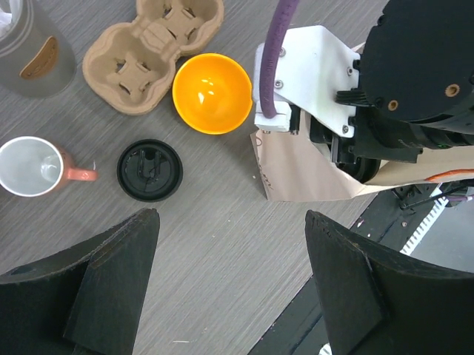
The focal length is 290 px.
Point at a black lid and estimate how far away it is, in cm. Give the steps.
Position in the image: (150, 166)
Opposite edges: (117, 170), (182, 170)
Size in the image = 182 − 117 = 65 px
Physical size ≈ 8.8 cm
Depth = focal length × physical size / size in the image = 290 × 8.8 / 65 = 39.3 cm
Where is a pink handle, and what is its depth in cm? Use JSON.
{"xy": [75, 174], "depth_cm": 35.0}
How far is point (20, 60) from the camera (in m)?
0.30
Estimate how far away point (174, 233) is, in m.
0.45
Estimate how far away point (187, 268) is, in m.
0.45
